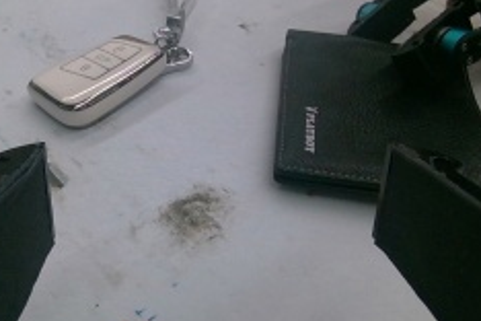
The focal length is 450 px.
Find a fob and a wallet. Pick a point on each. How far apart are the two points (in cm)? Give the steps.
Fob: pixel (79, 91), depth ≈ 21.4 cm
Wallet: pixel (354, 108), depth ≈ 21.6 cm
Gap in the image plane ≈ 13.3 cm
Depth gap = 21.6 - 21.4 = 0.2 cm
Straight-line distance = √(gap in the image plane² + depth gap²) = √(13.3² + 0.2²) = 13.3 cm
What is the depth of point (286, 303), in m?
0.161
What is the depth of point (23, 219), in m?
0.088
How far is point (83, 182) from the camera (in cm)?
19.8
